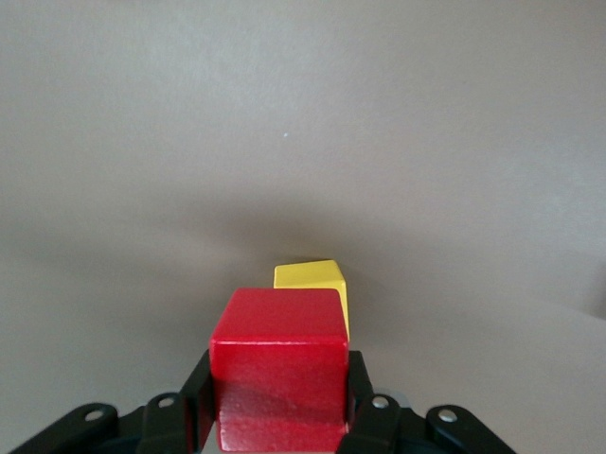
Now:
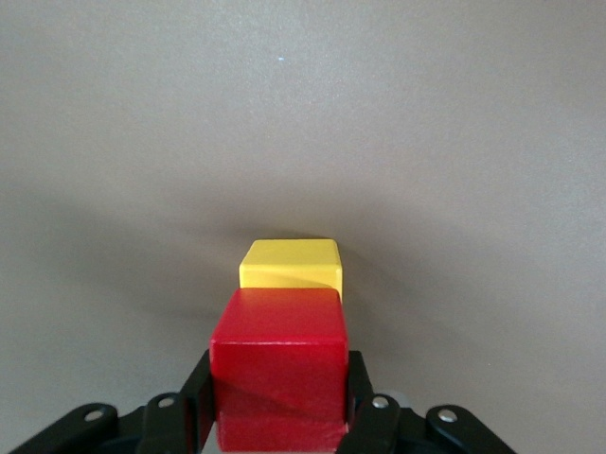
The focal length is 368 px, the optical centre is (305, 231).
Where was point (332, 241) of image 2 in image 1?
[334, 261]
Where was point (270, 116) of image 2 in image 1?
[280, 176]
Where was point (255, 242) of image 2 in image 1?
[276, 268]
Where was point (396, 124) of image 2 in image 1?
[371, 174]
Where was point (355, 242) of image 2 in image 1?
[349, 260]
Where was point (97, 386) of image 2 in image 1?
[157, 393]
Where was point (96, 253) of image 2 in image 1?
[153, 289]
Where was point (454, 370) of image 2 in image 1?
[430, 347]
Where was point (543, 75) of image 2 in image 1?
[468, 132]
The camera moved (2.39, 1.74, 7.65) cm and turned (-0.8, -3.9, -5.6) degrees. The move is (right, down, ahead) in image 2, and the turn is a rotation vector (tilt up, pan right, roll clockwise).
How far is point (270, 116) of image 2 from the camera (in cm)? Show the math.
Match in image 1: (280, 176)
Lens distortion: small
Corrected for the turn = (280, 176) rotated by (0.8, 3.9, 5.6) degrees = (311, 170)
Parallax in y = 170 − 116 = 54 px
Pixels from centre = 170 − 231 = -61 px
Depth = (focal length × move down − pixels from centre × move ahead) / parallax = (368 × 1.74 − (-61) × 7.65) / 54 = (640.32 − (-466.65)) / 54 = 1106.97 / 54 = 20.5 cm
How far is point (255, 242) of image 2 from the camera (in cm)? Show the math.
Match in image 1: (276, 268)
Lens distortion: small
Corrected for the turn = (276, 268) rotated by (0.8, 3.9, 5.6) degrees = (298, 261)
Parallax in x = 298 − 255 = 43 px
Pixels from centre = 298 − 305 = -7 px
Depth = (focal length × move right − pixels from centre × move ahead) / parallax = (368 × 2.39 − (-7) × 7.65) / 43 = (879.52 − (-53.55)) / 43 = 933.07 / 43 = 21.7 cm
